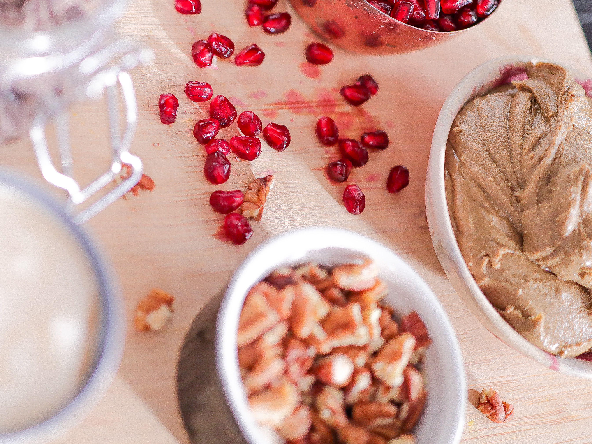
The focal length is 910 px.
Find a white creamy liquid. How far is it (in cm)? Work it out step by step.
Position in the image: (15, 312)
Endpoints: (11, 429), (18, 194)
Size in pixels = √((18 - 11)² + (429 - 194)²) = 235 px
Actual size ≈ 5.8 cm
Distance from the camera = focal length × actual size / size in pixels = 910 × 5.8 / 235 = 22.5 cm
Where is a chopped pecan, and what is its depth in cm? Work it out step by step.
Position in the image: (255, 318)
Endpoints: (243, 346), (264, 295)
Size in pixels = √((264 - 243)² + (346 - 295)²) = 55 px
Actual size ≈ 1.6 cm
Distance from the camera = focal length × actual size / size in pixels = 910 × 1.6 / 55 = 26.5 cm
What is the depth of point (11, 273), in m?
0.226
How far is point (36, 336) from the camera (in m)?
0.223
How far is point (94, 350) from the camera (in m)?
0.224
